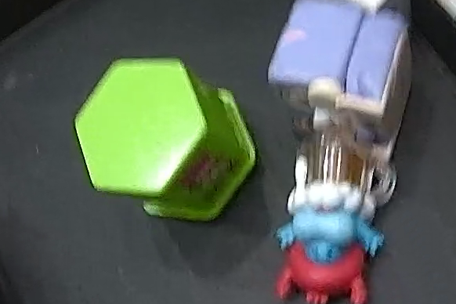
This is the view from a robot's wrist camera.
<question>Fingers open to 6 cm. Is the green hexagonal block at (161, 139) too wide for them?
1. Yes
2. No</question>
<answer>2.</answer>
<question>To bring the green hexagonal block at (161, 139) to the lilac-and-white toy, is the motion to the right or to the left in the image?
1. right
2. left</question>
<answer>1.</answer>
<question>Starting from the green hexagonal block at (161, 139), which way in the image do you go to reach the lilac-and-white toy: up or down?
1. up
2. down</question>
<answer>1.</answer>
